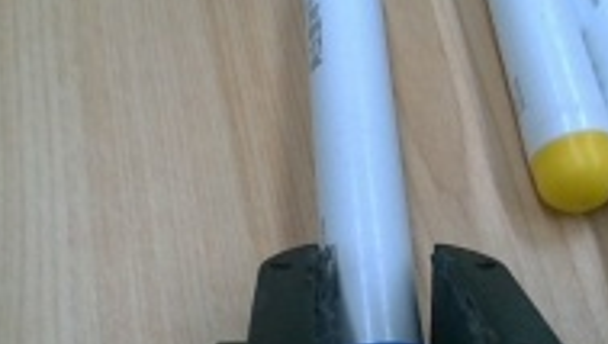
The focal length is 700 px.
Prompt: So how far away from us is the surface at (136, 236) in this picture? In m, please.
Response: 0.124 metres.

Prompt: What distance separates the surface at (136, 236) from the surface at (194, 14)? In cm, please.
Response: It comes to 5.3 centimetres.

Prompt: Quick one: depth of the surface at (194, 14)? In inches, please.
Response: It's about 6.0 inches away.

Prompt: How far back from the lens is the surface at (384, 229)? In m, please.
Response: The depth is 0.095 metres.

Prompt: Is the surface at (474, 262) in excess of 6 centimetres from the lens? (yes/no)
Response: yes

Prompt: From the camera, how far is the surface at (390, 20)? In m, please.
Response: Close to 0.152 metres.

